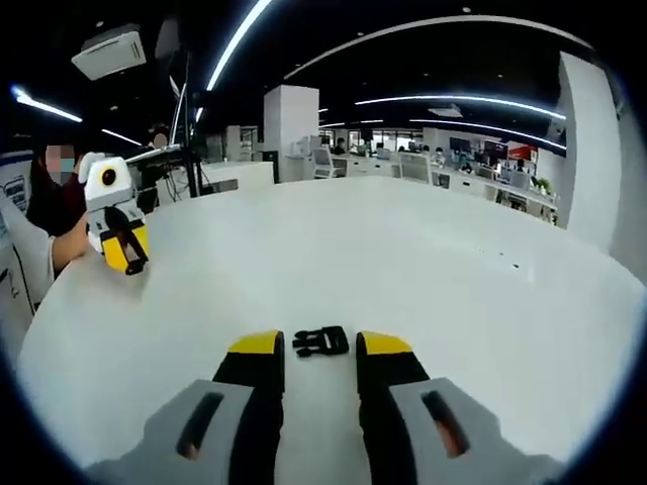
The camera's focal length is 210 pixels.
Input: How far is the surface at <250, 348> from me, looking through this camera? Roughly is fine.
Output: 8 centimetres.
Input: Where in the image do you see any table, and how far from the camera (in centimetres)?
Output: <426, 253>, 24 centimetres
